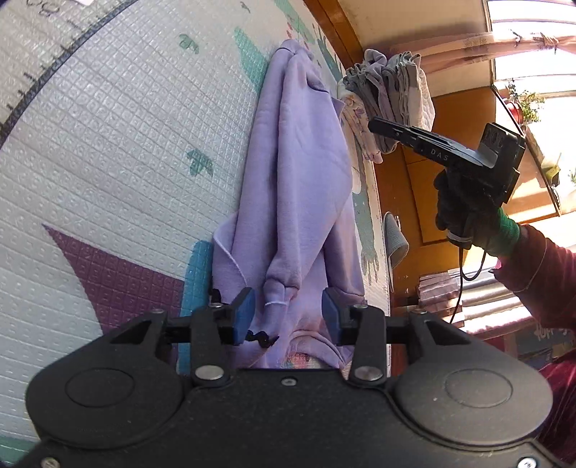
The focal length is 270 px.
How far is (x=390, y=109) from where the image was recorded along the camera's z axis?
61.2 centimetres

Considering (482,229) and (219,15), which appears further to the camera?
(482,229)

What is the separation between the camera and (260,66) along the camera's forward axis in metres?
0.29

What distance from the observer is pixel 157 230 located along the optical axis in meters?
0.14

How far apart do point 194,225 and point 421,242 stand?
139.4 cm

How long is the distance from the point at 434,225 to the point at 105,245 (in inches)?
58.92

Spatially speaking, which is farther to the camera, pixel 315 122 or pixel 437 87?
pixel 437 87

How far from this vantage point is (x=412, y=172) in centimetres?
150.8

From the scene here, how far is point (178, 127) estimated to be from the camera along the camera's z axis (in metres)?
0.16

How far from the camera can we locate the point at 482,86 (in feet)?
4.59

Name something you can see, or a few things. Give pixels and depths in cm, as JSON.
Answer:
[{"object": "lilac fleece garment", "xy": [298, 173], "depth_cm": 23.7}, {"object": "play mat", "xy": [125, 151], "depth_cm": 12.6}]

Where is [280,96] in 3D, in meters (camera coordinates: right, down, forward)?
(-0.010, -0.147, 0.266)

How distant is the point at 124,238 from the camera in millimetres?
120

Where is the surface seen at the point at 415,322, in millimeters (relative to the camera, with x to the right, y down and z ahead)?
(45, 33, 85)

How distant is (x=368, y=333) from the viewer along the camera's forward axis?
81mm

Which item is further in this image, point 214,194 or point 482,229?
point 482,229

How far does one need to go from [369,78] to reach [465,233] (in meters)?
0.43

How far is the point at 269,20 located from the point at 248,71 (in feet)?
0.66
